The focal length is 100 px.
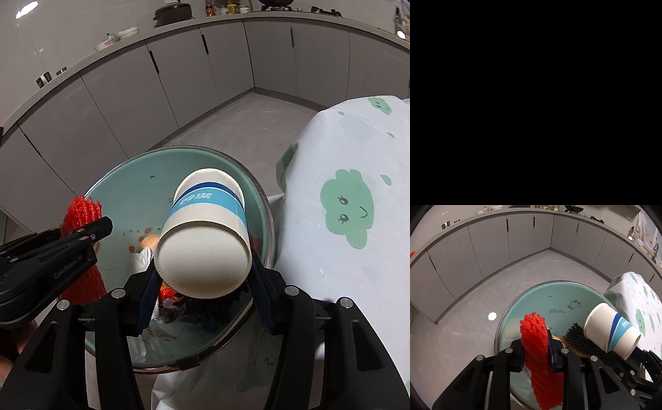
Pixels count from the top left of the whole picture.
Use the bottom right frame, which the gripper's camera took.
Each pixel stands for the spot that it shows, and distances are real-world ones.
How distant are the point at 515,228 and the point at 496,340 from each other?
112.8 cm

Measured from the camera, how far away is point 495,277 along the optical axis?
1.058m

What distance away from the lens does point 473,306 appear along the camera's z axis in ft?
2.718

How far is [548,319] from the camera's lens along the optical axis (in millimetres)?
256

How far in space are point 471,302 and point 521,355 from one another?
103.1 cm

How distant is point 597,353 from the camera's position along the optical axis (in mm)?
133

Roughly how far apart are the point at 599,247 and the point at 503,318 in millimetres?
1447

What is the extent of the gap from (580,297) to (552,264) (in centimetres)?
122.5

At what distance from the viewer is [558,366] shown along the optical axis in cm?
6.5

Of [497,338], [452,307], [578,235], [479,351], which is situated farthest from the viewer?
[578,235]

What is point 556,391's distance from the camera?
0.074 m

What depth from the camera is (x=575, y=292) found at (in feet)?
0.616

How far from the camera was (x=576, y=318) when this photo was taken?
0.773 ft

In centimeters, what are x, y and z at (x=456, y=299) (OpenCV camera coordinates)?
(-83.5, -10.3, 76.8)

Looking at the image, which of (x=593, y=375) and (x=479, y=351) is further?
(x=479, y=351)

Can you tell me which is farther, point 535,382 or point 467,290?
point 467,290

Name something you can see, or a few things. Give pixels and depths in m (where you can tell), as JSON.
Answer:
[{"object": "teal trash bin", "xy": [559, 293], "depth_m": 0.193}, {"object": "red foam net sleeve", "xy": [536, 340]}]

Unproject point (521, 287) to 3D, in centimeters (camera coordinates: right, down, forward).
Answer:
(-15.0, -22.6, 99.3)
